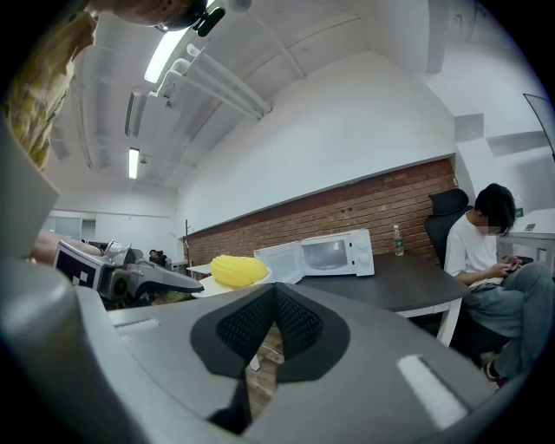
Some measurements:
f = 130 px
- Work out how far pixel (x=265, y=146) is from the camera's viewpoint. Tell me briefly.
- From where the picture was taken, pixel (x=265, y=146) is about 1.54 meters away.
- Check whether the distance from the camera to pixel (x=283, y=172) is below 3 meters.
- Yes.
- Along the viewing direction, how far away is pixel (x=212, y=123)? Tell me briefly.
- The distance from the camera to pixel (x=212, y=123) is 1.87 meters.
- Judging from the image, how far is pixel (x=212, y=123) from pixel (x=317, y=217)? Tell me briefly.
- A straight line from pixel (x=212, y=123) to pixel (x=317, y=217) would be 2.39 meters long.
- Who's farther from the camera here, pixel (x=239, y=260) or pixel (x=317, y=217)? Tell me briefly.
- For pixel (x=239, y=260) versus pixel (x=317, y=217), the deeper object is pixel (x=317, y=217).
